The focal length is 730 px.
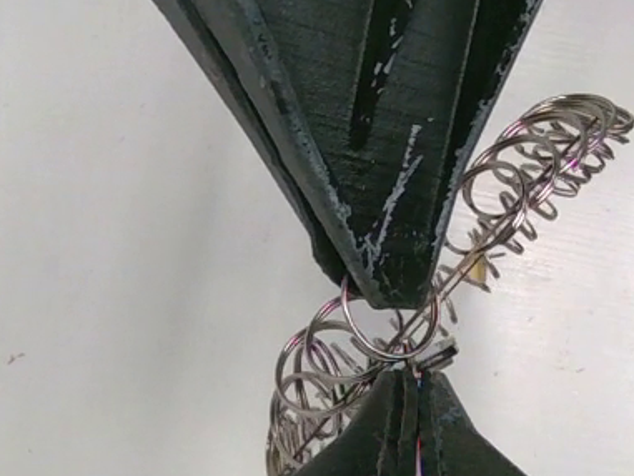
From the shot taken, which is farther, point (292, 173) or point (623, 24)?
point (623, 24)

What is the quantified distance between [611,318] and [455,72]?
0.32 m

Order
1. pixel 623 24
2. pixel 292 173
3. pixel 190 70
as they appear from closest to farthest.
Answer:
pixel 292 173 → pixel 623 24 → pixel 190 70

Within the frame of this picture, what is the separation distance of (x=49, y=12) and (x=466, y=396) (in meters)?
0.35

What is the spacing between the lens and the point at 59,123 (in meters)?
0.48

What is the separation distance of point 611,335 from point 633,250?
0.169 feet

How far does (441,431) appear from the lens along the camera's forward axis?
103 mm

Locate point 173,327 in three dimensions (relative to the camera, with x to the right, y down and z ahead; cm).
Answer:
(-8.5, 5.5, 45.4)

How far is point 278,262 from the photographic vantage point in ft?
1.45

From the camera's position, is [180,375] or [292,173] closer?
[292,173]

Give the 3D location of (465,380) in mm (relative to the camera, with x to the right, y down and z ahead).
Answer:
(88, 84, 418)

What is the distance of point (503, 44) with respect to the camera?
129 mm

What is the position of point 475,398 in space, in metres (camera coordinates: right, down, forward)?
(0.094, 0.095, 0.416)

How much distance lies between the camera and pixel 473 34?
0.13 meters

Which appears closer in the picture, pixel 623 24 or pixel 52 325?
pixel 623 24

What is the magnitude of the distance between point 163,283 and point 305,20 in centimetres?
35.3

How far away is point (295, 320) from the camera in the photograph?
439mm

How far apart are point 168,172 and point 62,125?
7.3 cm

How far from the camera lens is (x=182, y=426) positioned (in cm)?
44.9

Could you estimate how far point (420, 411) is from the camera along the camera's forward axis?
0.11 metres

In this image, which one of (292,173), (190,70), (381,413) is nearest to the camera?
(381,413)

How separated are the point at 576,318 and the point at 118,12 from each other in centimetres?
33.2

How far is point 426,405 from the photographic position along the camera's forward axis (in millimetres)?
117
